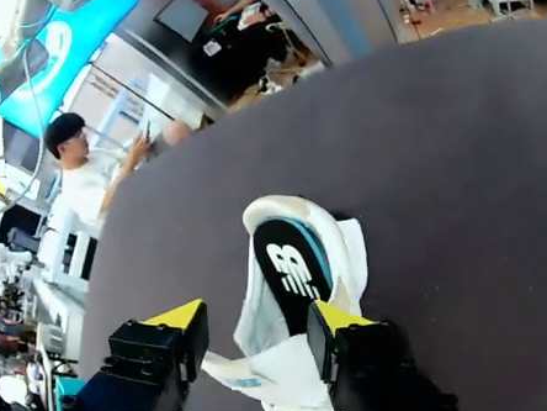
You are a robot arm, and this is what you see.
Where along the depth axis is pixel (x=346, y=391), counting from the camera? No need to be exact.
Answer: It's roughly 0.06 m from the lens.
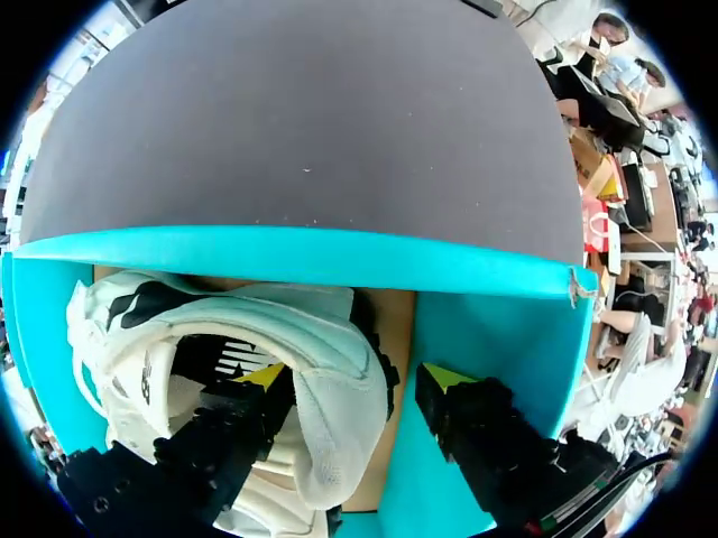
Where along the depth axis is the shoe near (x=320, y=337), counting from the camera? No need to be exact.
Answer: It's roughly 0.08 m from the lens.
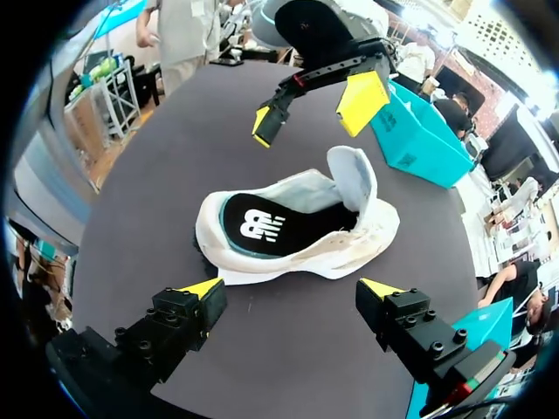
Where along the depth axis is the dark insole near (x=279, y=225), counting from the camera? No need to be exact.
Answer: It's roughly 0.19 m from the lens.
